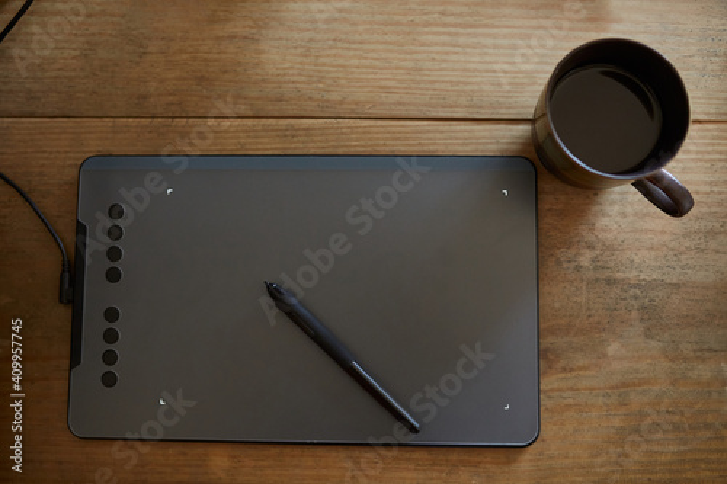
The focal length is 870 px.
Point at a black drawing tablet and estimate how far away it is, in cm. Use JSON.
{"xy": [343, 265], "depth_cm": 60.4}
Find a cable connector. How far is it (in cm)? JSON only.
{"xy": [66, 284], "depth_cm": 60.9}
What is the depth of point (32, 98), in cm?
62.4
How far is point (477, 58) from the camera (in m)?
0.616
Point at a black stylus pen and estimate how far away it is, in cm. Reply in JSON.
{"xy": [336, 351], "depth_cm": 59.3}
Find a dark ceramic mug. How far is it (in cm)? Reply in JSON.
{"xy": [615, 121], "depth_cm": 57.7}
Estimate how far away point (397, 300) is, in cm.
60.1
